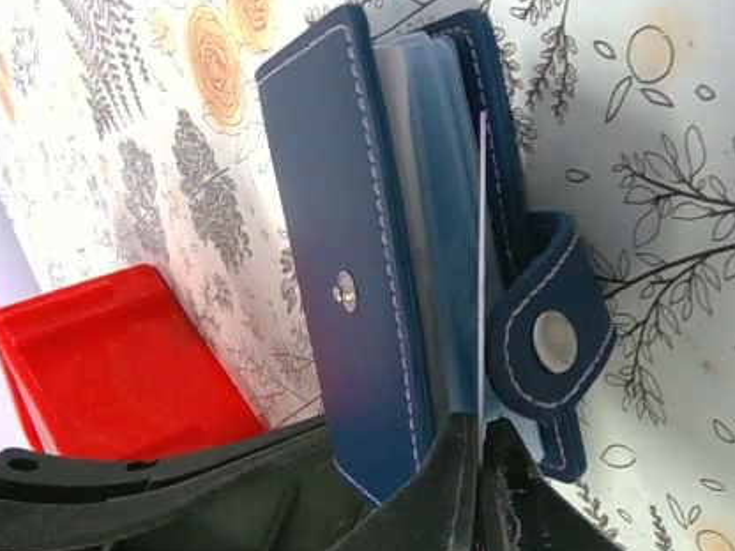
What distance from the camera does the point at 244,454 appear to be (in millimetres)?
225

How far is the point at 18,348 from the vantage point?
355 millimetres

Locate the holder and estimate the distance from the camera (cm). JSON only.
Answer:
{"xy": [377, 279], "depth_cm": 14.5}

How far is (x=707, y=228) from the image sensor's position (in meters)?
0.120

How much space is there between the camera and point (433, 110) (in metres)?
0.137

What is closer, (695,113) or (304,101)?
(695,113)

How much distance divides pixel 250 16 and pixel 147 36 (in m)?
0.091

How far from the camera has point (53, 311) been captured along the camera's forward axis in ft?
1.224

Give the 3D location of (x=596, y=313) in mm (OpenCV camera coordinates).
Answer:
(43, 7, 140)

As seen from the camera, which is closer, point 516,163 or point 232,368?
point 516,163

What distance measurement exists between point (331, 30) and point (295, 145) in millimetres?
33

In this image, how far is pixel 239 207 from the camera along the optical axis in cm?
28.9

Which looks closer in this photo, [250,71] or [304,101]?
[304,101]

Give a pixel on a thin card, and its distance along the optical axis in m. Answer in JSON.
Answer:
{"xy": [481, 233], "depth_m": 0.136}

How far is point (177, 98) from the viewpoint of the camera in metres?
0.305

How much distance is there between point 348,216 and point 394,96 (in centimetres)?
2.5

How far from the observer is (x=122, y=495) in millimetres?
231

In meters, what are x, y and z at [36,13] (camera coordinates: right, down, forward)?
(-0.168, -0.134, 0.435)

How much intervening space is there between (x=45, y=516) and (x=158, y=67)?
0.568ft
